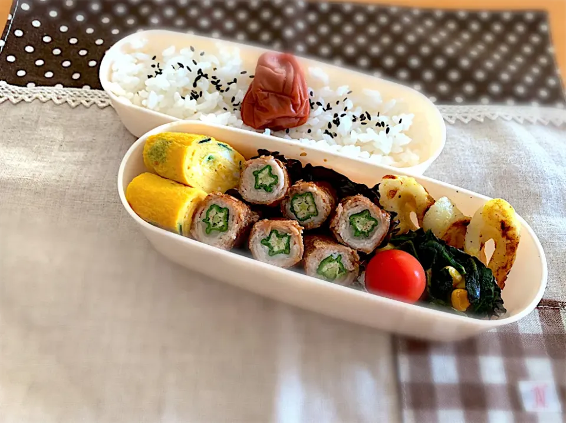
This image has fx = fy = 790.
the rolled omelette slice seen at x=194, y=160 width estimate: 0.02 m
distant one of the white rice, the red cherry tomato seen at x=395, y=276: the white rice
the lower bento container seen at x=330, y=292 real-world length: 0.19 m
